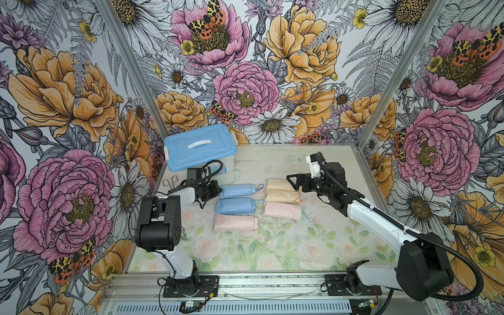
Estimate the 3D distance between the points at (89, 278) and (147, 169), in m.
0.511
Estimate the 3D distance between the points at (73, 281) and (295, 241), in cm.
77.2
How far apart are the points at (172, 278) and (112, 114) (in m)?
0.644
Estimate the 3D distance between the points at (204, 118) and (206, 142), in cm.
20.5
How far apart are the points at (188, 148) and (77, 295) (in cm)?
64.3
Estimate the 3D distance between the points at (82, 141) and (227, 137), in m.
0.570
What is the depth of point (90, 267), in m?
0.676
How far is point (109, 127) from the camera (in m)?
0.762
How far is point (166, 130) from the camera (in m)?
1.165
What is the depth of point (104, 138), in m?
0.739
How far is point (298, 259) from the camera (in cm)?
82.8
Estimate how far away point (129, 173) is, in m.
0.886
